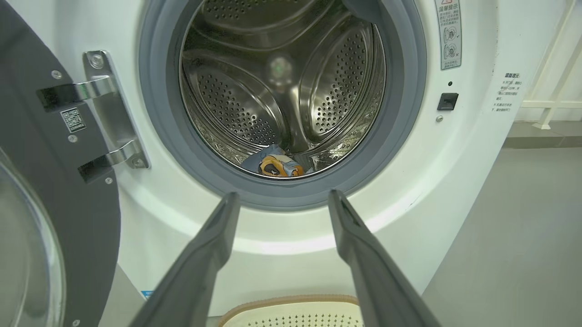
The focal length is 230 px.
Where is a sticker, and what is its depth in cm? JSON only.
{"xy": [71, 115], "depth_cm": 18.9}
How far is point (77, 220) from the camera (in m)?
0.196
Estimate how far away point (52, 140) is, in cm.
17.3
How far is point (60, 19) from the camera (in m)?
0.185
